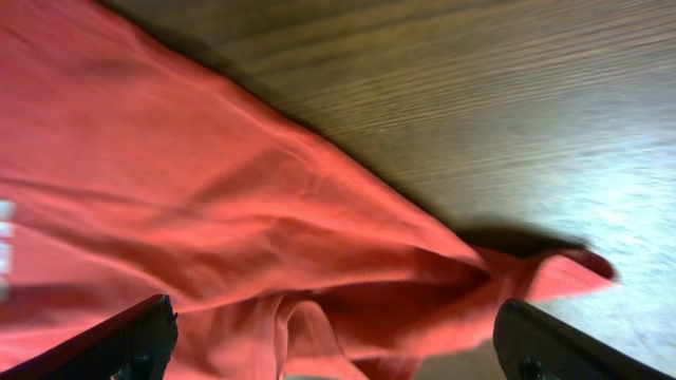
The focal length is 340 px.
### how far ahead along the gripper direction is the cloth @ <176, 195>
Estimated 117 mm.

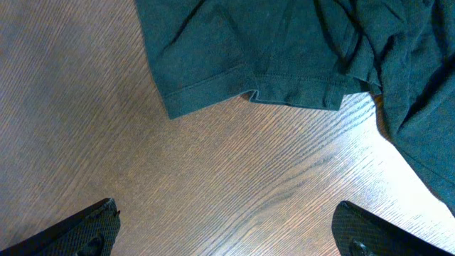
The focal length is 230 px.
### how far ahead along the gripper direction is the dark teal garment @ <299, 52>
Estimated 134 mm.

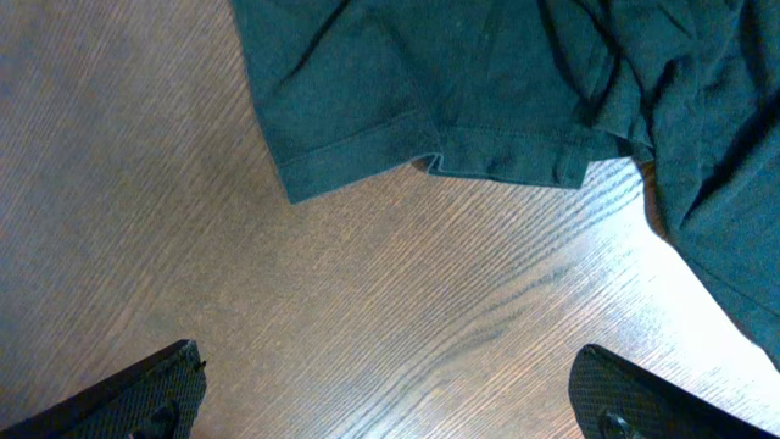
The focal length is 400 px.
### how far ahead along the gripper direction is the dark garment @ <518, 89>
Estimated 133 mm.

